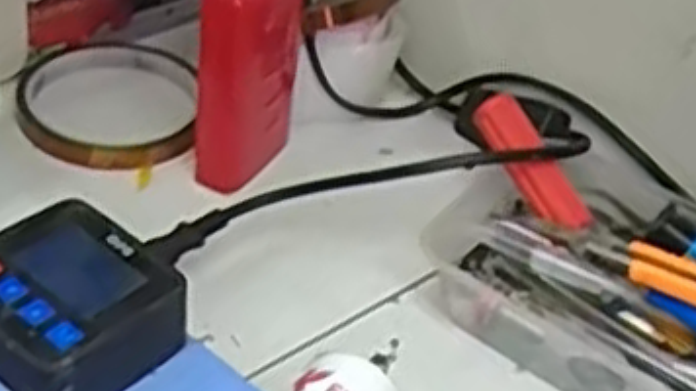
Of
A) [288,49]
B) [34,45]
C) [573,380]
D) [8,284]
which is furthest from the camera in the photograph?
[34,45]

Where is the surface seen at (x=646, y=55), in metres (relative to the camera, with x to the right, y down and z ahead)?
(0.130, -0.061, 0.532)

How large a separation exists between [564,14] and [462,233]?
0.124 metres

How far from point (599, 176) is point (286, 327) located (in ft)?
0.548

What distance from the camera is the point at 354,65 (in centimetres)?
57.0

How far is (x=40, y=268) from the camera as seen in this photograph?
0.425 m

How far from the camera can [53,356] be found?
39.5cm

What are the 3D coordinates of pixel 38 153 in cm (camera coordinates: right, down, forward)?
(-14.5, -2.0, 55.0)

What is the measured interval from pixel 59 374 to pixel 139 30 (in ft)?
0.896

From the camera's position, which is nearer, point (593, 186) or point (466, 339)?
point (466, 339)

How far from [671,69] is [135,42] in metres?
0.273

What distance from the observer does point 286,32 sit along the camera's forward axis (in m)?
0.505

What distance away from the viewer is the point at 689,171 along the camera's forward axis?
519 mm

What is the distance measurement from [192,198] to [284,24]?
95 mm

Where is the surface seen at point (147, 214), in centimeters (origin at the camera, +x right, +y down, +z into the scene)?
(-8.9, 0.8, 52.8)

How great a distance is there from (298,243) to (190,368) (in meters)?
0.088

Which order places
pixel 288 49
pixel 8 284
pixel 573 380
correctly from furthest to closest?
pixel 288 49 → pixel 573 380 → pixel 8 284

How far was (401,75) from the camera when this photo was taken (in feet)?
1.989

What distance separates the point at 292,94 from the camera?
554mm

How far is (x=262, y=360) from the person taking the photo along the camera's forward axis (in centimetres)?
46.2

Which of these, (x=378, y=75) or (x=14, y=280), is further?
(x=378, y=75)

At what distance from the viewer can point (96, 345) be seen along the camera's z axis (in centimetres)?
40.2

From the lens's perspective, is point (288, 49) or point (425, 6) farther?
point (425, 6)
